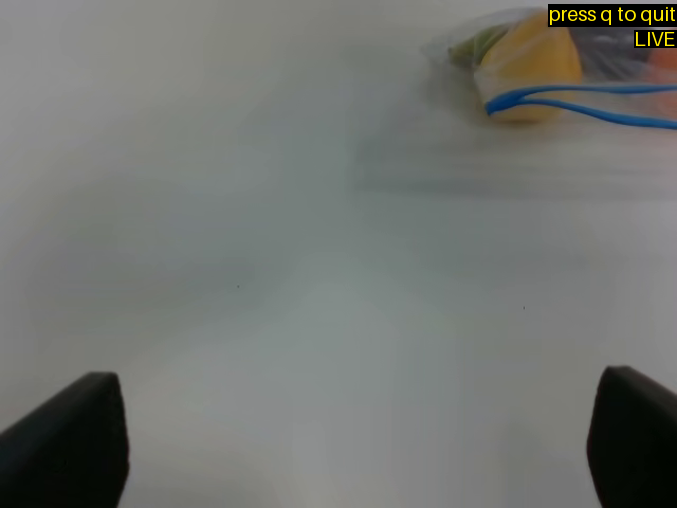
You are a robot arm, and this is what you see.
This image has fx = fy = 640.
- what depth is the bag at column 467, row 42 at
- around 0.487 metres
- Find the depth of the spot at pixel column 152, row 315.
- around 0.346 metres
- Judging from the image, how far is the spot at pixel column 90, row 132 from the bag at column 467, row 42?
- around 0.280 metres
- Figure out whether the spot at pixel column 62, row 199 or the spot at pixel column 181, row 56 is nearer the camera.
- the spot at pixel column 62, row 199
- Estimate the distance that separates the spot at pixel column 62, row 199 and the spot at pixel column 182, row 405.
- around 0.168 metres
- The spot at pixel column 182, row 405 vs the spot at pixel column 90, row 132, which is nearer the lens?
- the spot at pixel column 182, row 405
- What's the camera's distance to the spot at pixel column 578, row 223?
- around 0.387 metres
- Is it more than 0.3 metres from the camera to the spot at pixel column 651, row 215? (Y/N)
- Y
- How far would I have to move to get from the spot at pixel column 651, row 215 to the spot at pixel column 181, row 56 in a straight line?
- around 0.349 metres
